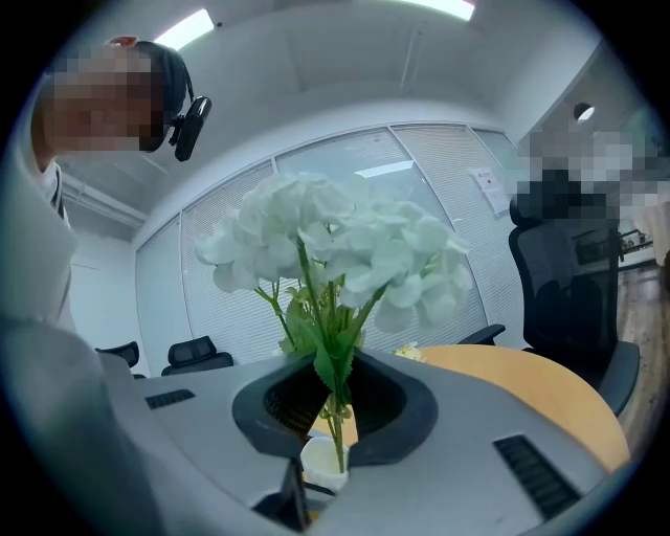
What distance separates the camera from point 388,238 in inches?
3.21

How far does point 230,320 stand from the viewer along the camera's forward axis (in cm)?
96.1

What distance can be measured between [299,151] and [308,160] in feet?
0.520

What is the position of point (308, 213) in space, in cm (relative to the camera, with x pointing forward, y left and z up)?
(8.4, 1.6, 3.0)

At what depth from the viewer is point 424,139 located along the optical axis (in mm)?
1131

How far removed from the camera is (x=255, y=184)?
1.140 meters

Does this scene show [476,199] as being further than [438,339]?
Yes

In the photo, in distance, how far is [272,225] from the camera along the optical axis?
0.282 ft

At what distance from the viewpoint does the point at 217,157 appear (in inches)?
49.76

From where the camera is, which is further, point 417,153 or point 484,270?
point 417,153

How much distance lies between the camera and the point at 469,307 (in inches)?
34.76

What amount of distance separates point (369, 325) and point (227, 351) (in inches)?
39.89

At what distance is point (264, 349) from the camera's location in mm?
916

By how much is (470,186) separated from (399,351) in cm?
143.0

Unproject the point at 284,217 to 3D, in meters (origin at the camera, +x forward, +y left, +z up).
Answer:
(0.084, 0.030, 0.028)

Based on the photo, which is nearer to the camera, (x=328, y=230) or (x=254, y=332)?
(x=328, y=230)

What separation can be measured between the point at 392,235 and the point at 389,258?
13 mm

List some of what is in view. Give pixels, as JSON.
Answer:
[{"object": "green stems", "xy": [333, 418]}]
